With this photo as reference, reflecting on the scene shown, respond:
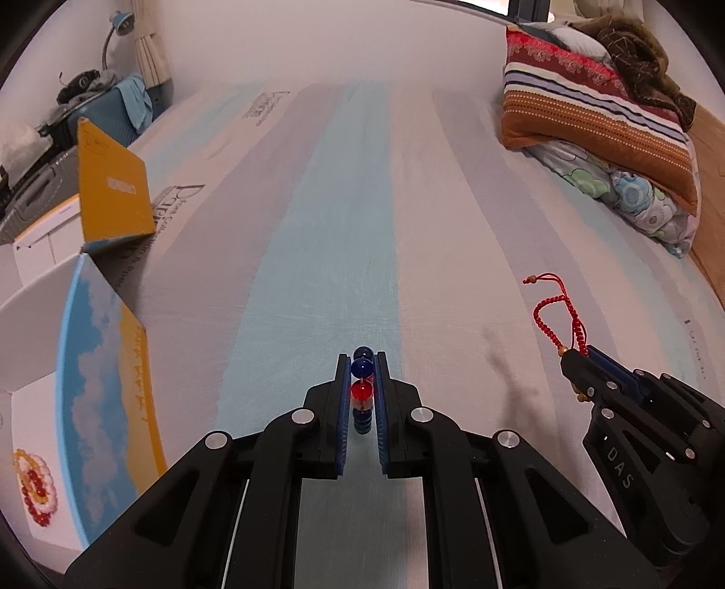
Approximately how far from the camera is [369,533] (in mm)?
146

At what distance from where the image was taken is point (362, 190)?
40.1 cm

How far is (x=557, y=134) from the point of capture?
502 mm

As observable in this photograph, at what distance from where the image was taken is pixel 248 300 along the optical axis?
260 millimetres

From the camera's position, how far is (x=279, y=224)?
1.115 feet

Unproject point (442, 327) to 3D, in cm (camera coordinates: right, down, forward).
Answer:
(7.7, 2.8, 25.3)

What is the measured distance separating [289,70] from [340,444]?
1.15 meters

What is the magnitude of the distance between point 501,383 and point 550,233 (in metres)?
0.31

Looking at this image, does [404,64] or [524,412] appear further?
[404,64]

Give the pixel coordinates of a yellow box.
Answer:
[110,192]

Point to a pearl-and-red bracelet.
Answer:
(33, 490)

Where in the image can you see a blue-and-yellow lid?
[98,385]

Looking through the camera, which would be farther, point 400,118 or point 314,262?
point 400,118

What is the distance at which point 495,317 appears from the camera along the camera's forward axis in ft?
0.86

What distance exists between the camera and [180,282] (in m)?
0.27

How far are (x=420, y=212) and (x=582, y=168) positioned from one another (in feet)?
1.95

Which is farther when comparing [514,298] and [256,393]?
[514,298]

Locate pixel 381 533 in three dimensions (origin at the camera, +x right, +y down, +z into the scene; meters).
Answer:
(0.015, 0.168, 0.145)

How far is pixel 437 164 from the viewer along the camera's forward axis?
48.8cm

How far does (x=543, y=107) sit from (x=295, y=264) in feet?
2.39
